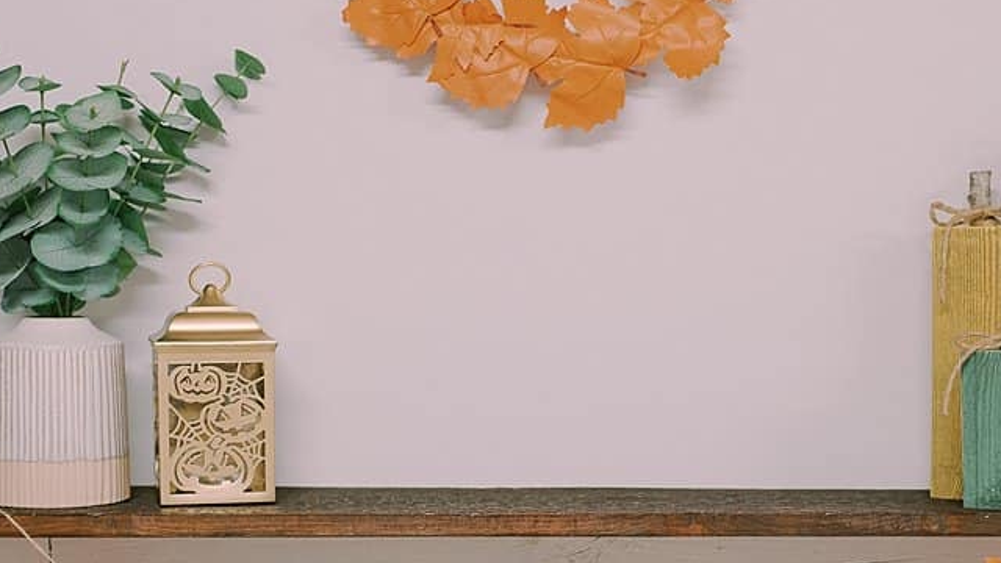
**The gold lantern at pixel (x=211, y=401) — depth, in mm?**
Its depth is about 1673 mm.

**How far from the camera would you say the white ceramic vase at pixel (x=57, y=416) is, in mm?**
The white ceramic vase at pixel (x=57, y=416) sits about 1665 mm away.

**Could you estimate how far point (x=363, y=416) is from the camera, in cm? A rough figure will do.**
About 179 cm.

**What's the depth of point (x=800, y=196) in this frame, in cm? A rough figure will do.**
It's 177 cm away.

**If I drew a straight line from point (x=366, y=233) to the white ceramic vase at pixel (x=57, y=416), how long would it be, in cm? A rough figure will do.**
I'd say 28 cm.

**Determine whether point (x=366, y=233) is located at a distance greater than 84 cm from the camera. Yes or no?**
Yes

